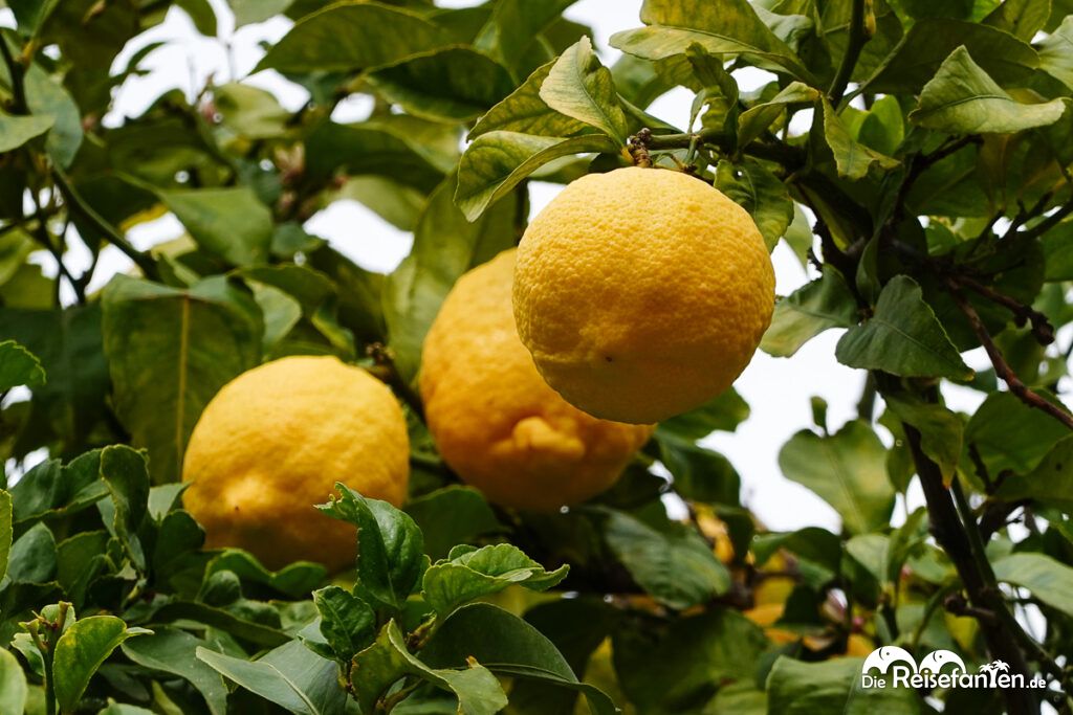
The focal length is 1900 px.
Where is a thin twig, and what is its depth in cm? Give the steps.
Location: (103, 225)
Edges: (52, 175), (159, 278)
Apparent span = √((159 − 52)² + (278 − 175)²) = 149 px
Actual span ≈ 6.1 cm
Depth = focal length × actual span / apparent span = 1900 × 6.1 / 149 = 77.8 cm
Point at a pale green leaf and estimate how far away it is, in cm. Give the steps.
Location: (512, 163)
Edges: (455, 193), (604, 135)
Apparent span = √((604 − 455)² + (193 − 135)²) = 160 px
Actual span ≈ 4.7 cm
Depth = focal length × actual span / apparent span = 1900 × 4.7 / 160 = 55.8 cm
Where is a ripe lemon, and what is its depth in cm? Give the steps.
Location: (642, 294)
Edges: (519, 326), (769, 260)
Apparent span = √((769 − 519)² + (326 − 260)²) = 259 px
Actual span ≈ 7.3 cm
Depth = focal length × actual span / apparent span = 1900 × 7.3 / 259 = 53.6 cm
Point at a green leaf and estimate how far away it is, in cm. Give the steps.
Location: (439, 268)
Edges: (392, 348), (503, 202)
Apparent span = √((503 − 392)² + (348 − 202)²) = 183 px
Actual span ≈ 7.5 cm
Depth = focal length × actual span / apparent span = 1900 × 7.5 / 183 = 77.9 cm
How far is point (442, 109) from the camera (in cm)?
71.1
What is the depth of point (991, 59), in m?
0.57
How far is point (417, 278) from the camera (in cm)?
77.2
